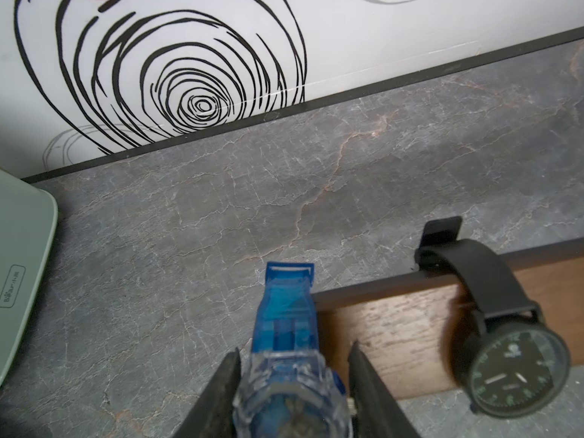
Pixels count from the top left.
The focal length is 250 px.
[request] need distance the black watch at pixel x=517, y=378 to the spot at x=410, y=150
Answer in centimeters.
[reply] 26.4 centimeters
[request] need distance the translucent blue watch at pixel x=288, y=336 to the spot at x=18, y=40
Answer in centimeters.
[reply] 36.3 centimeters
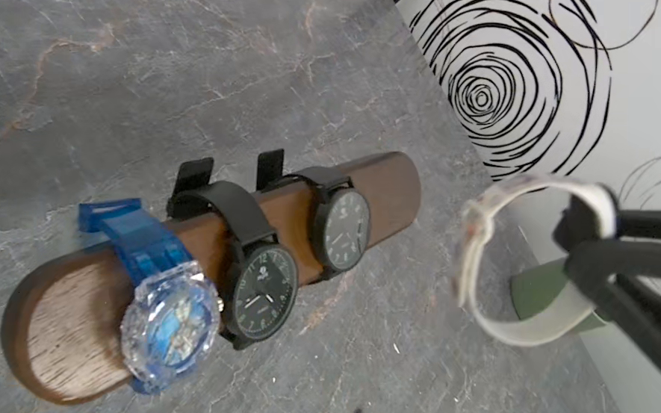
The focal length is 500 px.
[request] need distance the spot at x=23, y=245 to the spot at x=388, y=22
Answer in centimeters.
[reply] 58.5 centimeters
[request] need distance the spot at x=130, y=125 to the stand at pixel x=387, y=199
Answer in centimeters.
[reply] 21.4 centimeters
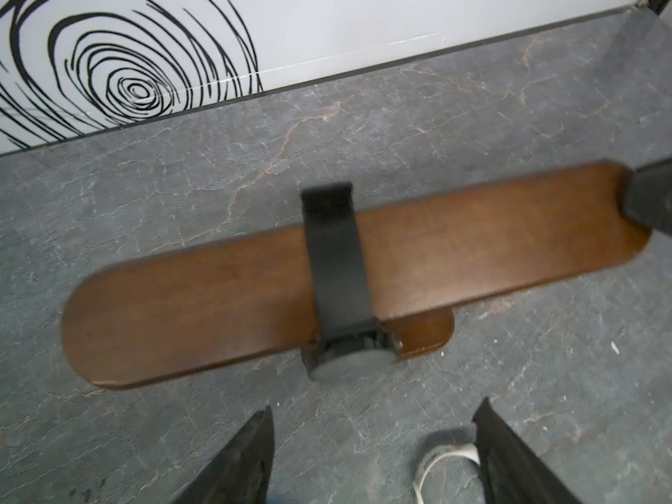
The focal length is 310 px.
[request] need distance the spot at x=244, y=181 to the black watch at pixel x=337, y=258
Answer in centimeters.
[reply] 26.2 centimeters
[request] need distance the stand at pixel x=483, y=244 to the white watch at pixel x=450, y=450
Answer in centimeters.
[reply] 15.9 centimeters
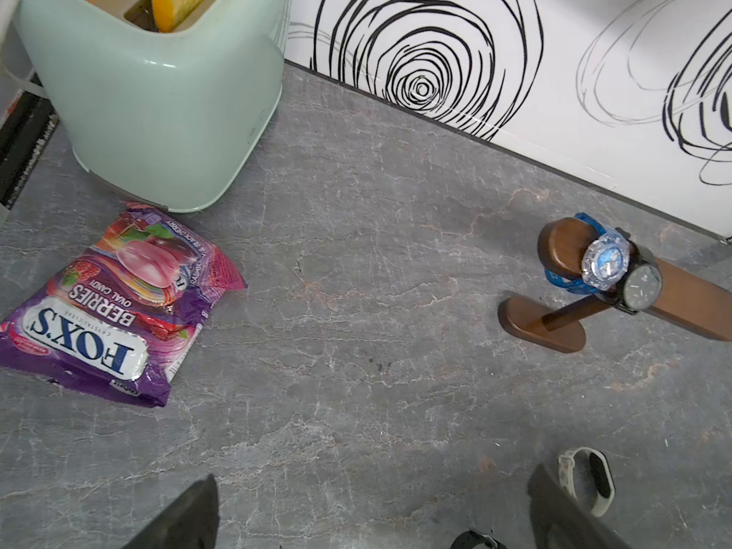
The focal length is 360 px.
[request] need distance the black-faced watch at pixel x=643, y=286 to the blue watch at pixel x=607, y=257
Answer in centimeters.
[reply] 5.4 centimeters
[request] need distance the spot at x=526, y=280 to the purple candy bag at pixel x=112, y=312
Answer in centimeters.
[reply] 46.6 centimeters
